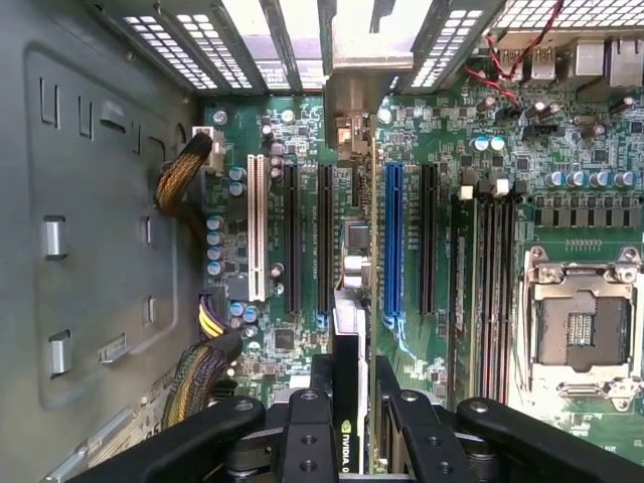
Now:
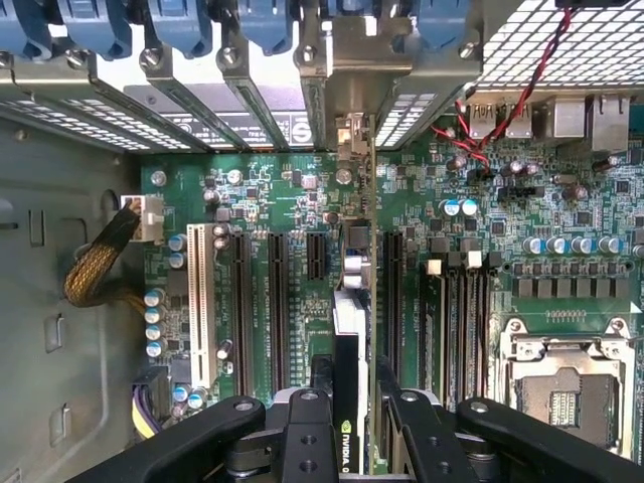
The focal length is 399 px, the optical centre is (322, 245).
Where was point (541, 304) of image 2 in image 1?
[561, 233]
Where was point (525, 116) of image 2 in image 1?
[549, 59]
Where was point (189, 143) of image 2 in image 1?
[254, 80]
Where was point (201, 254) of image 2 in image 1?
[260, 181]
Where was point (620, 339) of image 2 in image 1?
[632, 265]
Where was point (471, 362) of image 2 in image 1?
[497, 286]
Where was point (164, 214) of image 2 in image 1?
[225, 149]
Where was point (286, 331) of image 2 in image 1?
[331, 255]
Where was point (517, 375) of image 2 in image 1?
[539, 297]
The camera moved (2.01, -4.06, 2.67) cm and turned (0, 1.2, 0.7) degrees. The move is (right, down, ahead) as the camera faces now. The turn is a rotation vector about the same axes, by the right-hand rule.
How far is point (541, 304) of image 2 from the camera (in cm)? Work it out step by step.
In image 1: (561, 233)
Lens distortion: small
Corrected for the turn = (561, 233) rotated by (0, -1.2, -0.7) degrees = (550, 230)
Disparity in y = 230 - 304 = -74 px
Pixels from centre = 230 - 245 = -15 px
Depth = (focal length · move down - pixels from centre · move ahead) / disparity = (399 · (-4.06) - (-15) · 2.67) / (-74) = (-1619.94 - (-40.05)) / (-74) = -1579.89 / (-74) = 21.3 cm
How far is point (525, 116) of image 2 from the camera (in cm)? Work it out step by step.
In image 1: (549, 59)
Lens distortion: small
Corrected for the turn = (549, 59) rotated by (0, -1.2, -0.7) degrees = (536, 58)
Disparity in y = 58 - 116 = -58 px
Pixels from centre = 58 - 245 = -187 px
Depth = (focal length · move down - pixels from centre · move ahead) / disparity = (399 · (-4.06) - (-187) · 2.67) / (-58) = (-1619.94 - (-499.29)) / (-58) = -1120.65 / (-58) = 19.3 cm
